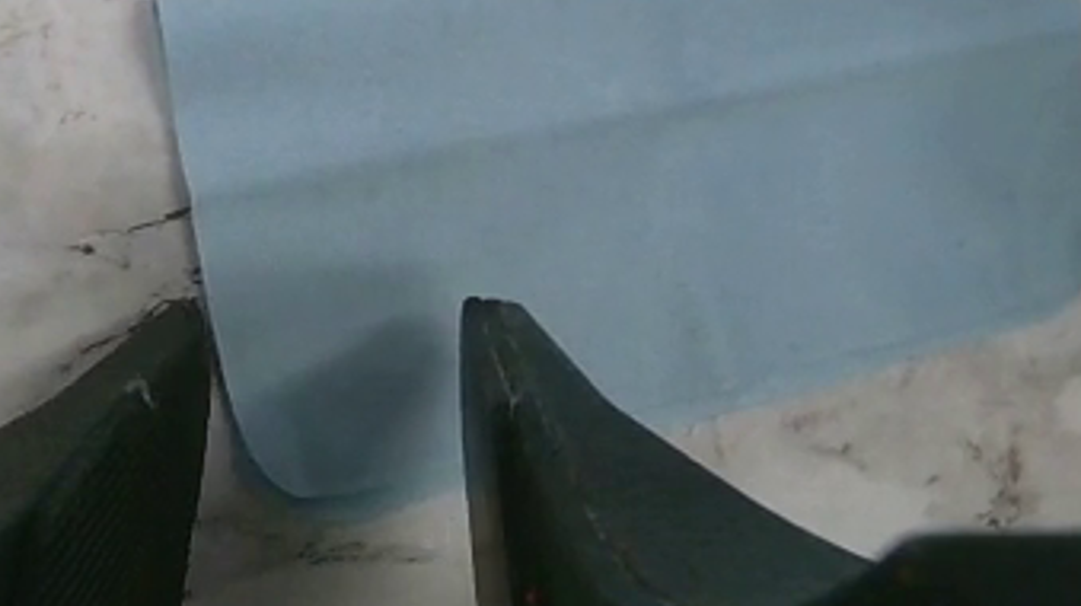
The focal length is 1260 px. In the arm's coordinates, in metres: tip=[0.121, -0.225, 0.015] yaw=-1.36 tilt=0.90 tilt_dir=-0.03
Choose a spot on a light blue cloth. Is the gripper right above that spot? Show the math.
Light blue cloth: at (770, 141)
Spot straight below the gripper: (319, 320)
Offset right in the image ≈ 0.065 m
Offset up in the image ≈ 0.023 m
Image right, in the arm's axes = (cos(yaw), sin(yaw)) = (cos(-1.36), sin(-1.36)) = (0.209, -0.978)
Image up, in the arm's axes = (-sin(yaw), cos(yaw)) = (0.978, 0.209)
Move = offset right * image right + offset up * image up = 0.065 * (0.209, -0.978) + 0.023 * (0.978, 0.209) = (0.036, -0.059) m
New position = tip + move = (0.121, -0.225) + (0.036, -0.059) = (0.157, -0.284) m
Length of the move = sqrt(0.036^2 + (-0.059)^2) = 0.069 m
Lined up (within 0.02 m)? 0.069 >= 0.02, so no
